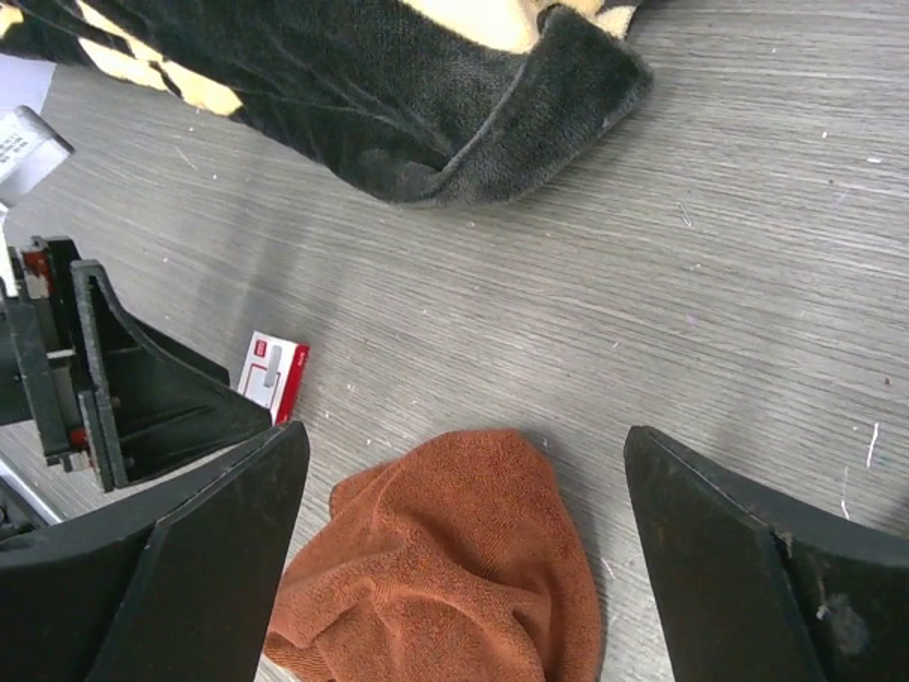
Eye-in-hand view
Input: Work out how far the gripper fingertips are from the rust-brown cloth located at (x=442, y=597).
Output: 10.3 centimetres.
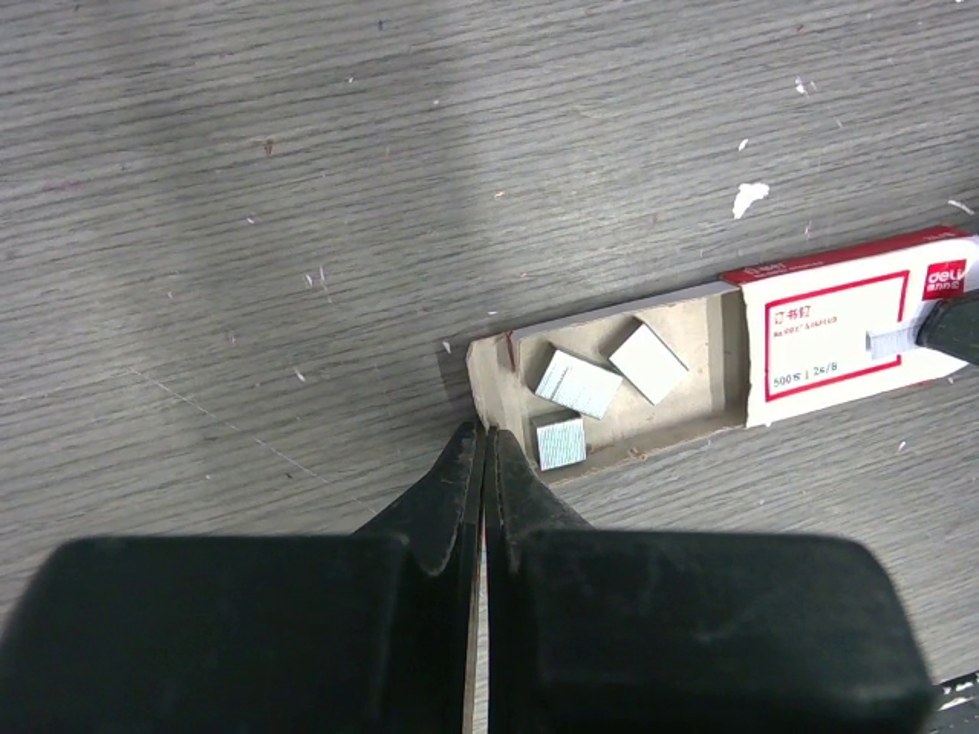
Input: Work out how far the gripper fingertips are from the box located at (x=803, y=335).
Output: 8.5 centimetres.
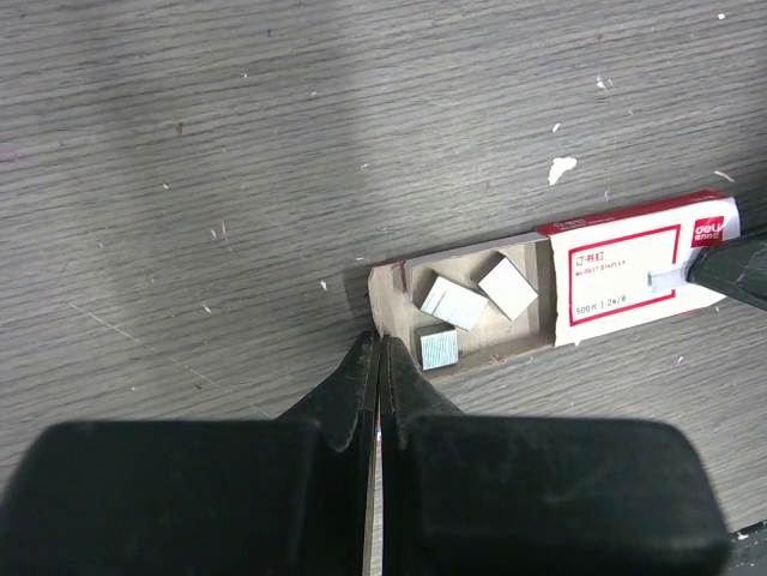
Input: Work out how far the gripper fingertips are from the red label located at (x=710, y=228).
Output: 11.7 centimetres.
